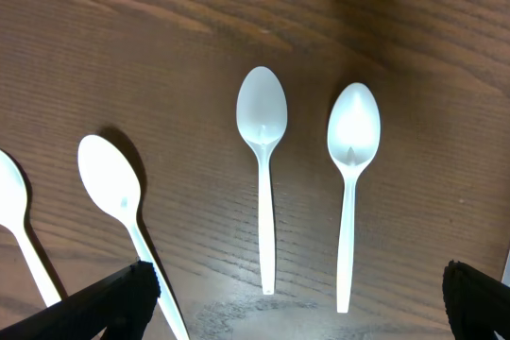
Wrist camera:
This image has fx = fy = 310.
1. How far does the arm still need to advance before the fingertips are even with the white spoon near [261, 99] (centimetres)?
It's 15.2 cm.
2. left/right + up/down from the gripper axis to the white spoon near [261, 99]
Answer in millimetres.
Move 25 mm left and 20 mm up.
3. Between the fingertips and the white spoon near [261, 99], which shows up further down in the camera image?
In the camera image, the fingertips appear further down.
